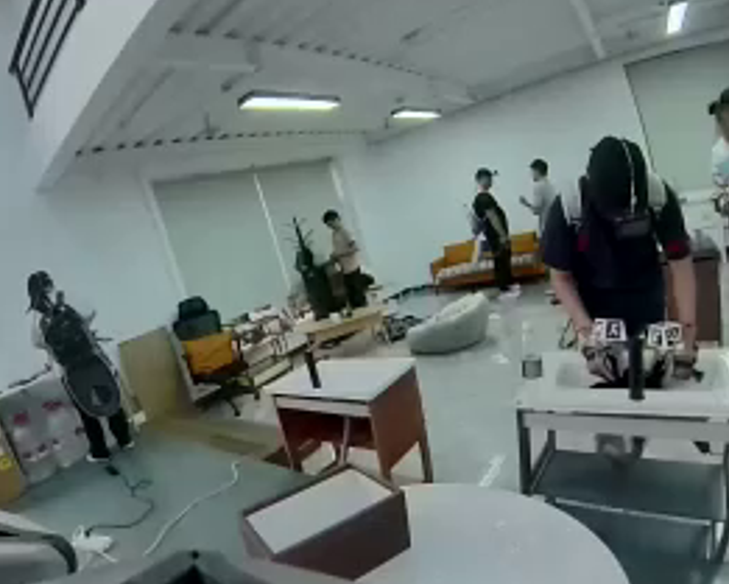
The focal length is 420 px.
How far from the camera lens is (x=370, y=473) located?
0.61m

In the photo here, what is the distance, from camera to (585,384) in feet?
4.54

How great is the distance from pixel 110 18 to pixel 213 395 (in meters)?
3.64

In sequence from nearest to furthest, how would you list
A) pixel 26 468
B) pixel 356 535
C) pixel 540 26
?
pixel 356 535 → pixel 26 468 → pixel 540 26

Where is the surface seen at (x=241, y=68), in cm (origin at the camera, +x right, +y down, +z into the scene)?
(-81.4, -171.8, 298.5)

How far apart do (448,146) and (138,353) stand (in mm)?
5169

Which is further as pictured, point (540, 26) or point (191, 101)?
point (540, 26)

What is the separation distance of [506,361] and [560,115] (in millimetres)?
3603

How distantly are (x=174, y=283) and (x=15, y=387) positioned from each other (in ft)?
6.86

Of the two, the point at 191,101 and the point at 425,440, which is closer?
the point at 425,440

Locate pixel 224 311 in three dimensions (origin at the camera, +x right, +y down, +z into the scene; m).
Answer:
(-1.607, 0.208, 4.767)

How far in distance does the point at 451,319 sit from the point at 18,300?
13.524 feet

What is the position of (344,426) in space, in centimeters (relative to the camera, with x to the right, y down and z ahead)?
(-7.2, 64.1, 200.8)

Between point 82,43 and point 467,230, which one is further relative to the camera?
point 467,230

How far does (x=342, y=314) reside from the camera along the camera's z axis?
16.830ft

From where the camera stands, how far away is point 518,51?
4884mm

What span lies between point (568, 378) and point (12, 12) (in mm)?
5291

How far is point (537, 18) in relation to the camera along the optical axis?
4061mm

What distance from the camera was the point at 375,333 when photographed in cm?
519.3

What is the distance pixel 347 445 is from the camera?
6.584 feet

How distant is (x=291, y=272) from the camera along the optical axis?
569.9 cm

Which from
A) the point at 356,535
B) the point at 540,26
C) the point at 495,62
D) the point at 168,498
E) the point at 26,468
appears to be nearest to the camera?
the point at 356,535

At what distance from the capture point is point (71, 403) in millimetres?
2711
